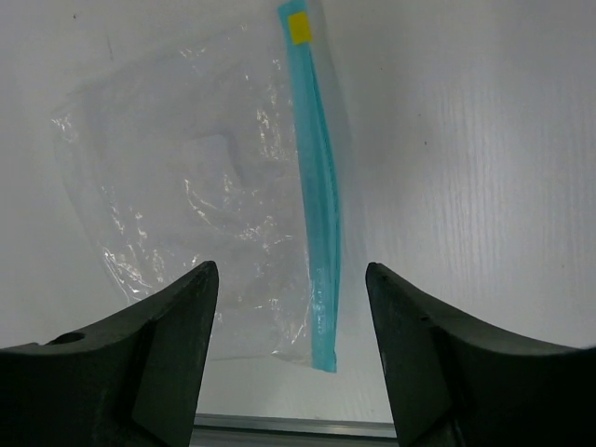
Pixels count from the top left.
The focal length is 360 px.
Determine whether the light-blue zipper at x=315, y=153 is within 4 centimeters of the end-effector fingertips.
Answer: No.
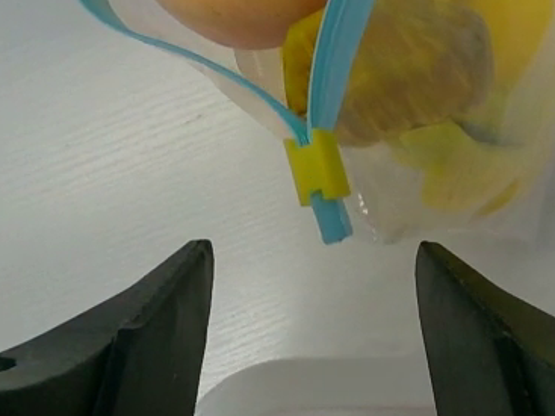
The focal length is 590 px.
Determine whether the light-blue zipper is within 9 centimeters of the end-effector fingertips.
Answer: Yes.
